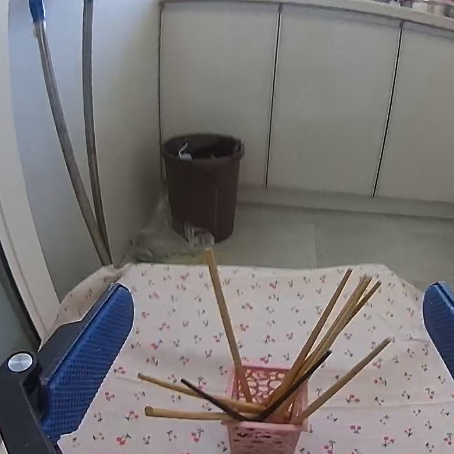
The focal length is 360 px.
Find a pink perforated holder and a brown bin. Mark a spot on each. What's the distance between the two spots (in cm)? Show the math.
Pink perforated holder: at (272, 439), depth ≈ 28.6 cm
Brown bin: at (200, 163), depth ≈ 98.3 cm
Difference in the image plane ≈ 37.7 cm
Depth difference = 98.3 − 28.6 = 69.7 cm
Distance = √(difference in the image plane² + depth difference²) = √(37.7² + 69.7²) = 79.2 cm
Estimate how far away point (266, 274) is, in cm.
60.9
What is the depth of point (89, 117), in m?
0.600
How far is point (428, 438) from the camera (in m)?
0.334
